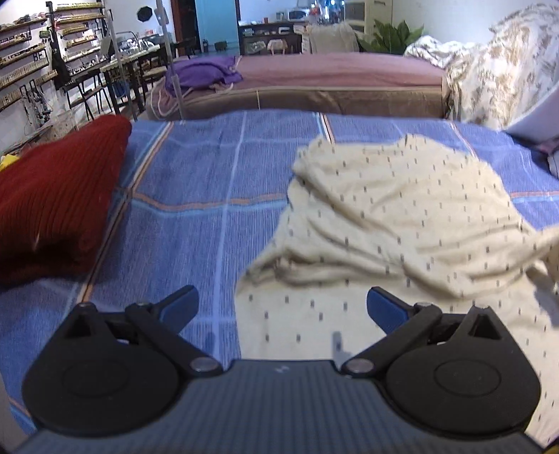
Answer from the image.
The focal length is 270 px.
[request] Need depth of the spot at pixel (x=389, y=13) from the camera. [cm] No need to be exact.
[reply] approximately 172 cm
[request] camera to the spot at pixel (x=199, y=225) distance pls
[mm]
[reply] approximately 323 mm
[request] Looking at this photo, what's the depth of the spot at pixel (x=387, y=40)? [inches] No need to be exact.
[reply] approximately 65 in
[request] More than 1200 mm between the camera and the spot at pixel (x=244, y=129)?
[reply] no
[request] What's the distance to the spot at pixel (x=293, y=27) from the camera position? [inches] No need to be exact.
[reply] approximately 141 in
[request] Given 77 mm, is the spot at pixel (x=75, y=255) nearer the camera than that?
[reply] no
